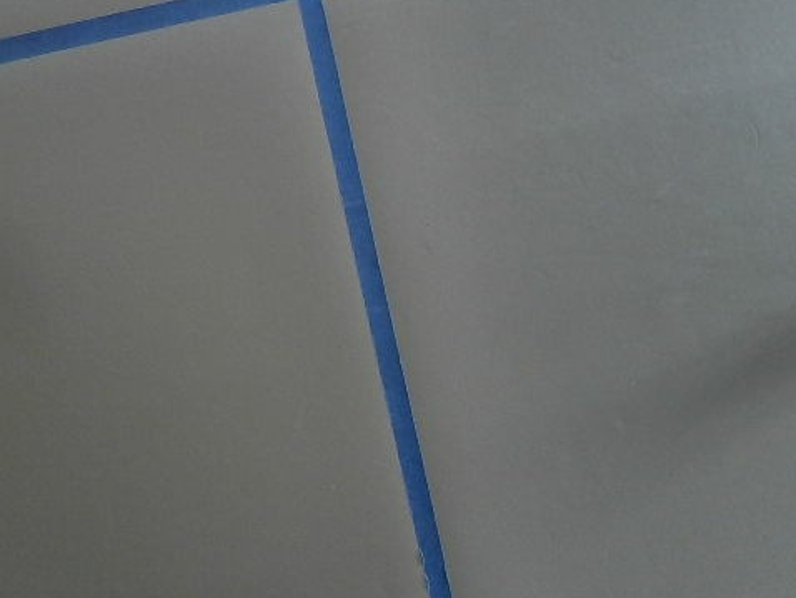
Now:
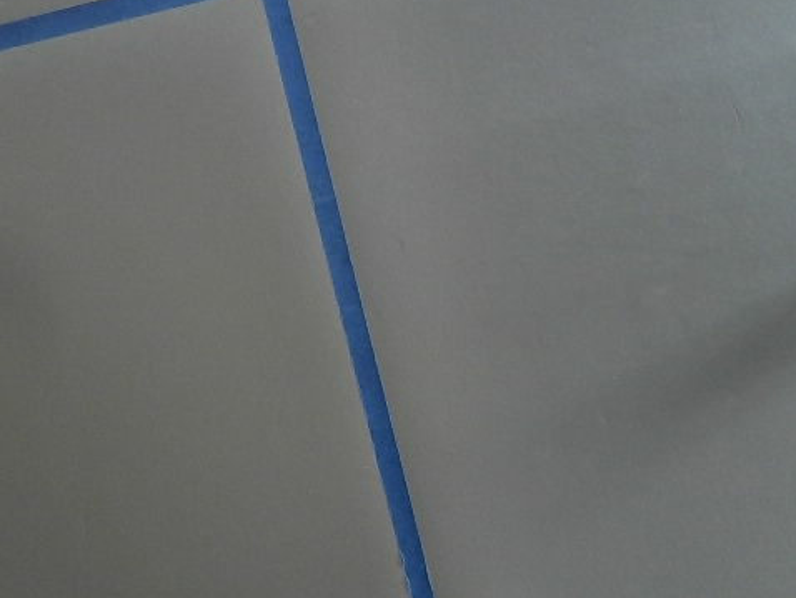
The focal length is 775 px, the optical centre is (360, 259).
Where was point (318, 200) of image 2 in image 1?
[349, 204]
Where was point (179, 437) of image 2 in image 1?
[207, 431]
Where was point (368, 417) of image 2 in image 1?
[392, 416]
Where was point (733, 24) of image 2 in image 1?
[753, 43]
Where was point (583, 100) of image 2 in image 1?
[607, 113]
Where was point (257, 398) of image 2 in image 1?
[284, 396]
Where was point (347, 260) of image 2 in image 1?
[375, 263]
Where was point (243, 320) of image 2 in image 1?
[273, 319]
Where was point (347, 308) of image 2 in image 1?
[374, 310]
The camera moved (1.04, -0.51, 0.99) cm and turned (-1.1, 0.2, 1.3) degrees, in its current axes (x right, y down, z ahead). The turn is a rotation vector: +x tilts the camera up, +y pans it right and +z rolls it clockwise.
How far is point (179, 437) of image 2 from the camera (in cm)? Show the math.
Same point in image 1: (207, 431)
Lens distortion: small
With the camera's turn undone = (207, 431) rotated by (1.1, -0.2, -1.3) degrees = (209, 419)
Disparity in x = 209 - 179 = 30 px
Pixels from centre = 209 - 360 = -151 px
Depth = (focal length · move right - pixels from centre · move ahead) / disparity = (775 · 1.04 - (-151) · 0.99) / 30 = (806 - (-149.49)) / 30 = 955.49 / 30 = 31.8 cm
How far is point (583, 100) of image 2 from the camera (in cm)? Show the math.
Same point in image 1: (607, 113)
Lens distortion: small
With the camera's turn undone = (607, 113) rotated by (1.1, -0.2, -1.3) degrees = (601, 92)
Disparity in x = 601 - 583 = 18 px
Pixels from centre = 601 - 360 = 241 px
Depth = (focal length · move right - pixels from centre · move ahead) / disparity = (775 · 1.04 - 241 · 0.99) / 18 = (806 - 238.59) / 18 = 567.41 / 18 = 31.5 cm
